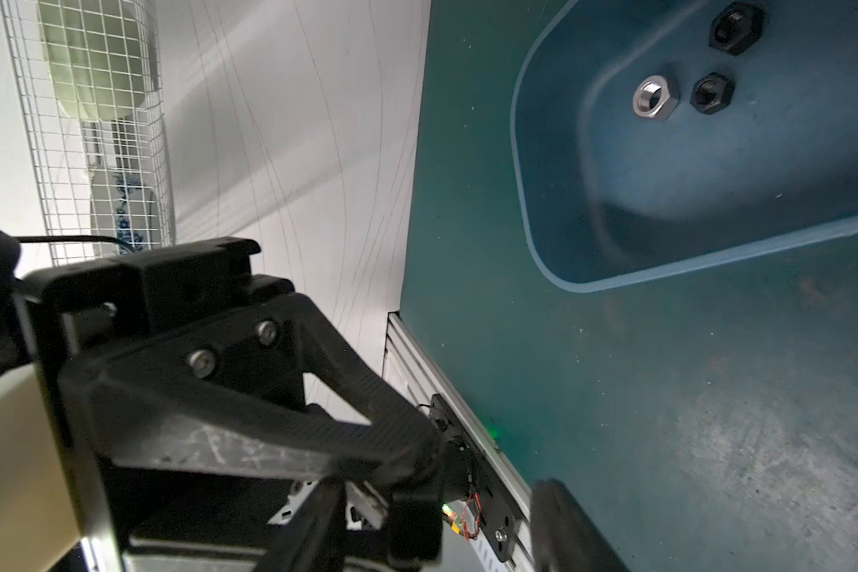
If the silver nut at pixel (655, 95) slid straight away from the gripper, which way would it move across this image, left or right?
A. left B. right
B

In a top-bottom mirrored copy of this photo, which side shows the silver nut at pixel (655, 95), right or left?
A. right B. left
A

